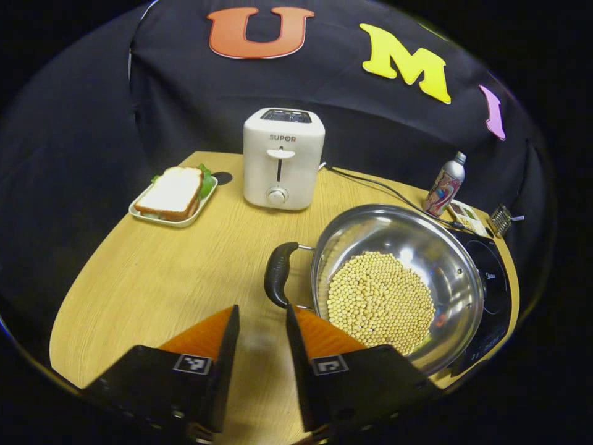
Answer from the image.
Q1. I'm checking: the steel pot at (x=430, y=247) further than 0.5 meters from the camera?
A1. no

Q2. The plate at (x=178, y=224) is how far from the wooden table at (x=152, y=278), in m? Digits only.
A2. 0.097

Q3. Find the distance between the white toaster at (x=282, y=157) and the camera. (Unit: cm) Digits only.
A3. 24.3

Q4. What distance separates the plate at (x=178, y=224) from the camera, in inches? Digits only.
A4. 9.7

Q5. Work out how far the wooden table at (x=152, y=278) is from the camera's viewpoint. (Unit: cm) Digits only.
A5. 18.9

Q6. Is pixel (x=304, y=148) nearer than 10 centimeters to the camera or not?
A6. no

